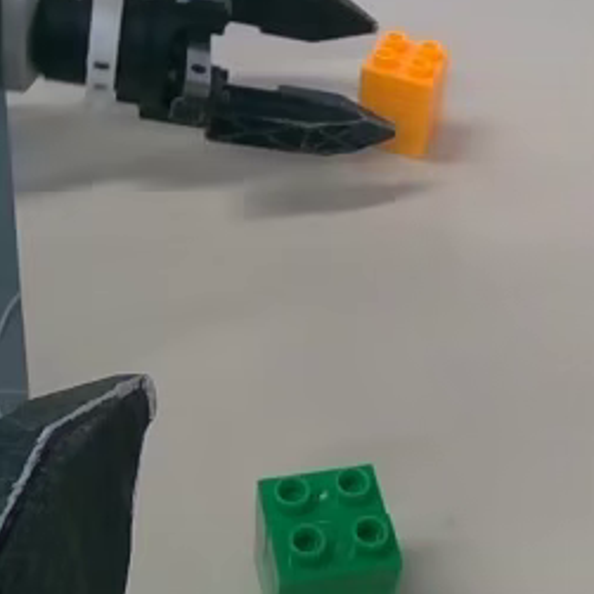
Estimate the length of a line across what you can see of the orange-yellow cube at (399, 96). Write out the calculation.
Physical span: about 4.7 cm
Opposite edges: (391, 150), (408, 38)
Apparent span = sqrt((408 - 391)^2 + (150 - 38)^2) = 113 px
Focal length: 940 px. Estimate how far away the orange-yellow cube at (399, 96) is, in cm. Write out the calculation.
Depth = focal length * physical span / apparent span = 940 * 4.7 / 113 = 39.1 cm
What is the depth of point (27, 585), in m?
0.07
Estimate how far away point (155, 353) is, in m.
0.31
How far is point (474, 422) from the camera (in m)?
0.30
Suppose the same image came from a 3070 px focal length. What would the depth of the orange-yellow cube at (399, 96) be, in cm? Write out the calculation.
Depth = focal length * physical span / apparent span = 3070 * 4.7 / 113 = 127.7 cm
